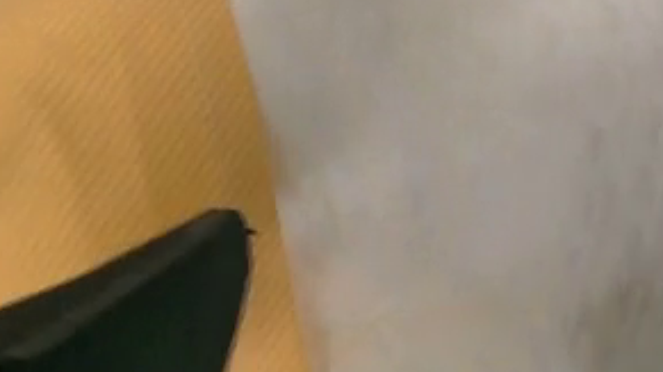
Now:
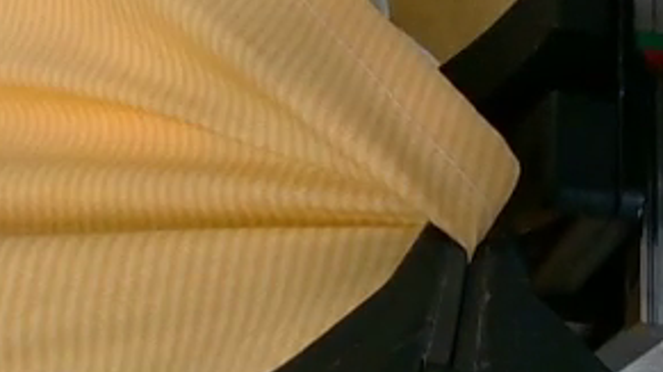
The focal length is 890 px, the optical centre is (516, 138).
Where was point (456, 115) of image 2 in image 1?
moved
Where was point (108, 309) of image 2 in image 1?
out of view
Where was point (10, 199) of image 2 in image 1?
out of view
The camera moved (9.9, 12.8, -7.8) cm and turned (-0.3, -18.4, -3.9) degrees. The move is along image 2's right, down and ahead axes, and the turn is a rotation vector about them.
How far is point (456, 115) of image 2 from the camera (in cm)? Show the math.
Match in image 1: it moved, so can't triangulate
Estimated depth ≈ 15.3 cm
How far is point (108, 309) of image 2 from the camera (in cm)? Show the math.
Match in image 1: out of view, so can't triangulate
Estimated depth ≈ 14.9 cm
